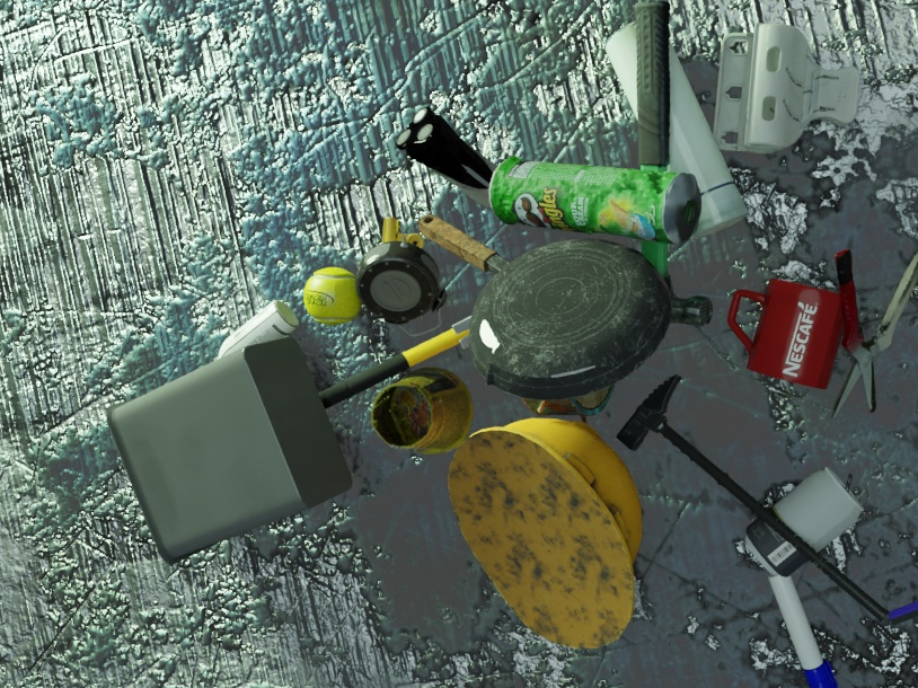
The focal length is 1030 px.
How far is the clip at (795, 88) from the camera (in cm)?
105.4
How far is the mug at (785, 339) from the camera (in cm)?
106.1
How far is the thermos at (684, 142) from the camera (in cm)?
108.2
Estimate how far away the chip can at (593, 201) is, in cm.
104.3
